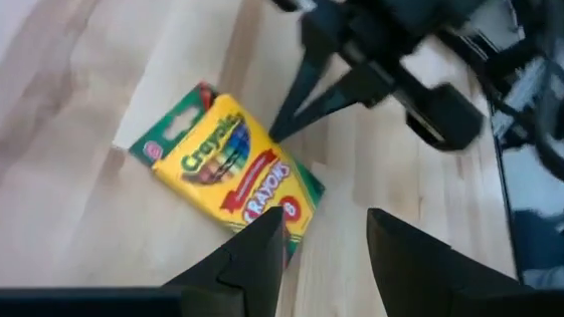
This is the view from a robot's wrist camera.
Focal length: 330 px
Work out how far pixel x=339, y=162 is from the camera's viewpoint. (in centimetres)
The depth is 27.0cm.
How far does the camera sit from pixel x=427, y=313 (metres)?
Approximately 0.065m.
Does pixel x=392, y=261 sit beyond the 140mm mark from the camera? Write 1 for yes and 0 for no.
0
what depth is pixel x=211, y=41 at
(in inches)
The depth is 9.4in.
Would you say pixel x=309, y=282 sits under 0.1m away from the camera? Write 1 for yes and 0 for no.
0
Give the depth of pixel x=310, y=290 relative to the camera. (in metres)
It's roughly 0.216m from the lens.
